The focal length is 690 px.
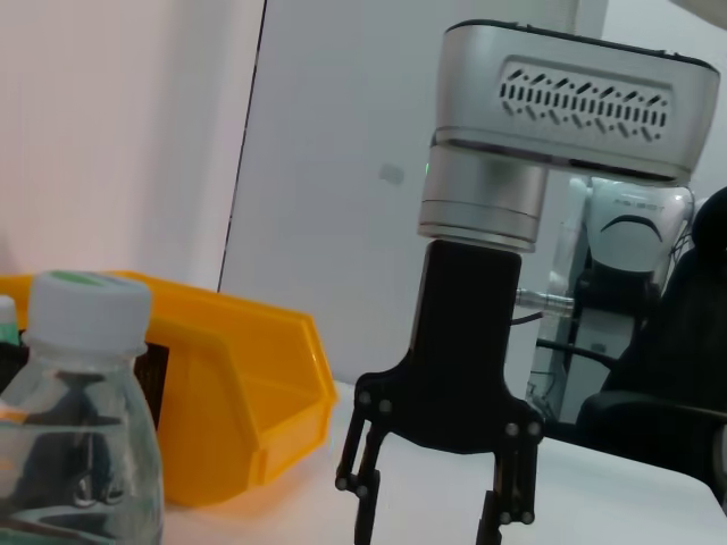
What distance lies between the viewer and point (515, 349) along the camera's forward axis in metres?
0.806

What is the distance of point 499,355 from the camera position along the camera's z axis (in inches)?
11.74

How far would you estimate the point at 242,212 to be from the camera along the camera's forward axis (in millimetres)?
873

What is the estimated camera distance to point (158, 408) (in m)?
0.411

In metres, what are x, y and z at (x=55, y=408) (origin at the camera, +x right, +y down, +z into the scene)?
(-0.082, 0.036, 0.191)

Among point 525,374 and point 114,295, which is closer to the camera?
point 114,295

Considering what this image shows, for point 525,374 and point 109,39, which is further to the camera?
point 525,374

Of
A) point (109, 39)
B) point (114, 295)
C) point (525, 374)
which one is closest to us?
point (114, 295)

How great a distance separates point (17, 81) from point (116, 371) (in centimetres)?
44.2

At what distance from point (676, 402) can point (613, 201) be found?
3.073 feet

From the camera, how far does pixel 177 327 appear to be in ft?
1.413

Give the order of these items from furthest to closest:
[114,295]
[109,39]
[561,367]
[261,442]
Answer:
[561,367], [109,39], [261,442], [114,295]

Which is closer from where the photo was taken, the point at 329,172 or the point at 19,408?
the point at 19,408

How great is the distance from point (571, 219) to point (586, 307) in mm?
296

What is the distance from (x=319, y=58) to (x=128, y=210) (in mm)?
301

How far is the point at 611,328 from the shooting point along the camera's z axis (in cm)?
230.8

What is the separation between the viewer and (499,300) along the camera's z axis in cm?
29.4

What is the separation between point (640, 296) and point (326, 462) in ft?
6.167

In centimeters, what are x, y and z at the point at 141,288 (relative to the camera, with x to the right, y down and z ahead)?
(-6.1, 0.4, 19.8)

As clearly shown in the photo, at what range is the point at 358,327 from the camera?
33.13 inches

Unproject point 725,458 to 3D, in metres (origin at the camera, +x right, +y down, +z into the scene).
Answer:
(0.777, 0.385, 1.470)

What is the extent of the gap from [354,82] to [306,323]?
0.390 meters

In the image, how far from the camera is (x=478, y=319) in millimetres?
295
